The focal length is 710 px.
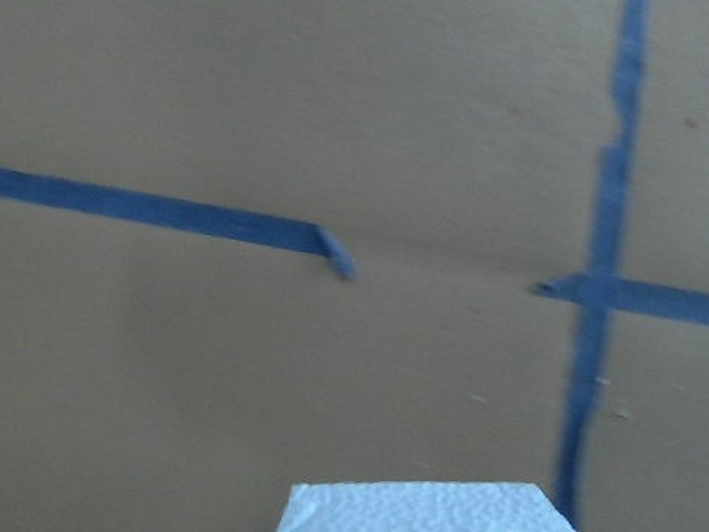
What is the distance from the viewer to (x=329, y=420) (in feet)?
0.775

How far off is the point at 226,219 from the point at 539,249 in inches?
4.17

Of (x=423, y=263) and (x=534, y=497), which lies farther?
(x=423, y=263)

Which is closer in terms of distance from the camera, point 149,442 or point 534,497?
point 534,497

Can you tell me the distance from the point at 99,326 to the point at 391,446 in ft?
0.355

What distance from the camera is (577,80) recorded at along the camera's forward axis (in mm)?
240

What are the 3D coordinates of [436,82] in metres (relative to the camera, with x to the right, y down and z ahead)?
(0.028, -0.062, 0.244)

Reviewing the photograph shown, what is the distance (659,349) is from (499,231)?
65mm

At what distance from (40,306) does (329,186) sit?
109mm

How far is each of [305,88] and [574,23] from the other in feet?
0.305

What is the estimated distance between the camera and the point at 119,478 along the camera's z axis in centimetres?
24.0

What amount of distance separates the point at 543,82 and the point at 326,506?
168 mm

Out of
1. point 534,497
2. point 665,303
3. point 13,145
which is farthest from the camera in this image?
point 13,145

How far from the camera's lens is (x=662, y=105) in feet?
0.778

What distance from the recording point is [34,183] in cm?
25.2

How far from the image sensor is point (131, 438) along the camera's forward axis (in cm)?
24.1

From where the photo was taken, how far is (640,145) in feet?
0.776

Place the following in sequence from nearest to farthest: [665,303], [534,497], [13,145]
1. [534,497]
2. [665,303]
3. [13,145]

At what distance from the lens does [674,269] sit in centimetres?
23.2

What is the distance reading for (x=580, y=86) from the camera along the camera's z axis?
0.240 metres

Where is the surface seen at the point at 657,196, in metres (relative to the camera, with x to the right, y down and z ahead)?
(0.100, -0.023, 0.234)

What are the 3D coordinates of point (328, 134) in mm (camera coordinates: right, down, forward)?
(-9, -45, 245)
